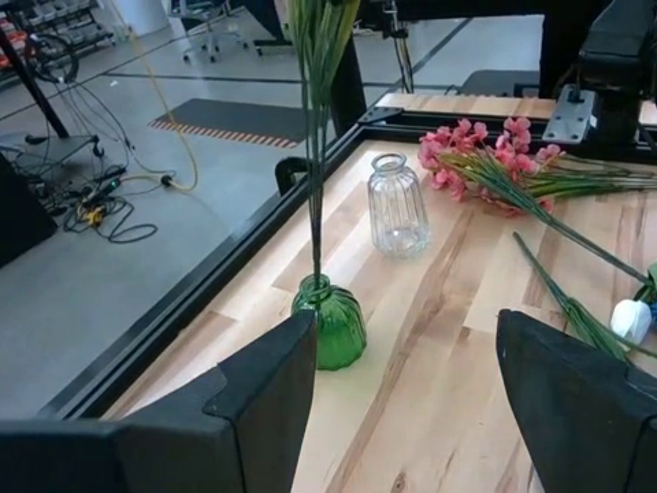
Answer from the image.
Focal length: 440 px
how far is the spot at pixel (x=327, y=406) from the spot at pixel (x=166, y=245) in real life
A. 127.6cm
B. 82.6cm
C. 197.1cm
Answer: C
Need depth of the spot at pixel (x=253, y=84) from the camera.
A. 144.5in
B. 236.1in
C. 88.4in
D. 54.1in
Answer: A
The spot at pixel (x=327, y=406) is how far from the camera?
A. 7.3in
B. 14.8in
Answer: B
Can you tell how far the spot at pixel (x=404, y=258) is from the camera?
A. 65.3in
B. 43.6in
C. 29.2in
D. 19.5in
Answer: D
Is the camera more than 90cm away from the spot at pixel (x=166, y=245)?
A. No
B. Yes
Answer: B
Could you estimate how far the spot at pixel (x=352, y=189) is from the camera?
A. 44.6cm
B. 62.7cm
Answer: B
